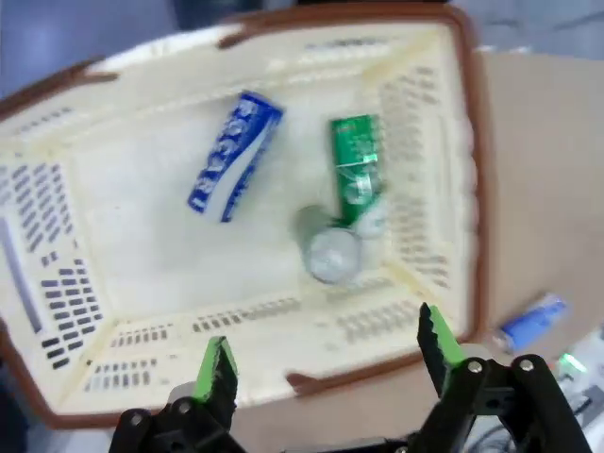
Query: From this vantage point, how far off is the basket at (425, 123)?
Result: 25.3 centimetres or so.
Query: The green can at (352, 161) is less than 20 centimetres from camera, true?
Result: Nope
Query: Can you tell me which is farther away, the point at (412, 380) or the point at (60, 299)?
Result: The farther one is the point at (412, 380).
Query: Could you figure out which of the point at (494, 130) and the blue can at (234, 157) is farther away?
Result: The point at (494, 130) is further away.
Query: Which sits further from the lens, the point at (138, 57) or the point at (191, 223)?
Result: The point at (191, 223) is farther.
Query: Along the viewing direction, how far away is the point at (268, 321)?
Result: About 34.3 centimetres from the camera.
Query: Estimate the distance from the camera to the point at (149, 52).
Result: It's about 16.2 centimetres away.
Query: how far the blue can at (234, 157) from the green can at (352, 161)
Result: Just about 11.9 centimetres.
